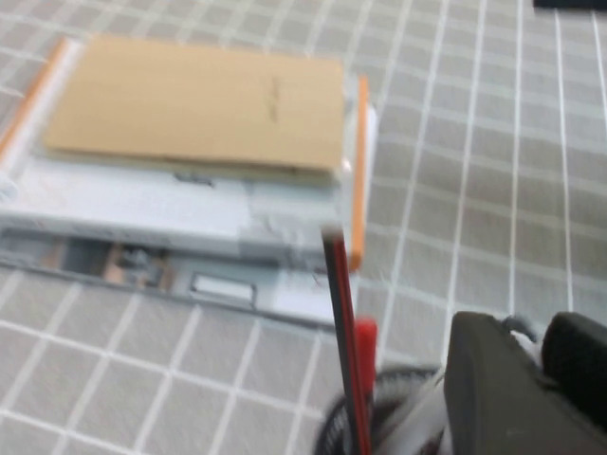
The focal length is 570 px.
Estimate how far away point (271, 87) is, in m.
0.45
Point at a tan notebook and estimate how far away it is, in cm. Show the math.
Pixel: (139, 100)
Opposite edges: (62, 95), (342, 110)
Apparent span = √((342 - 62)² + (110 - 95)²) = 280 px
Real span ≈ 20.7 cm
Distance from the camera = focal length × real span / apparent span = 570 × 20.7 / 280 = 42.1 cm
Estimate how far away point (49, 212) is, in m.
0.37
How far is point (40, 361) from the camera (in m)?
0.33
